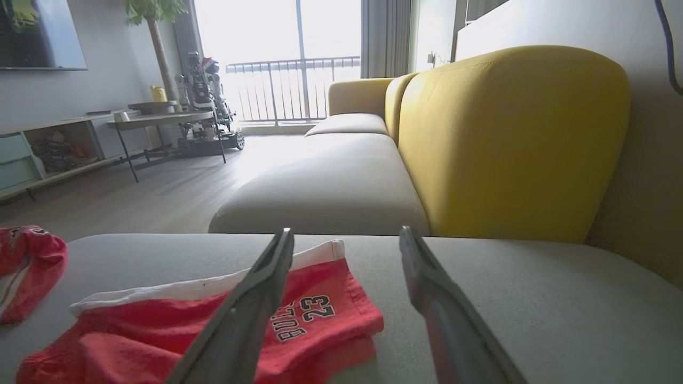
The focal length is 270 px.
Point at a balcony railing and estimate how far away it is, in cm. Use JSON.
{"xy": [276, 89], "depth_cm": 349.9}
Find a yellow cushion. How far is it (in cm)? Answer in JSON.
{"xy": [515, 112], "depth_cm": 43.5}
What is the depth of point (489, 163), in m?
0.475
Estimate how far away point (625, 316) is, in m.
0.278
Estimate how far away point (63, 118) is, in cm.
204.2
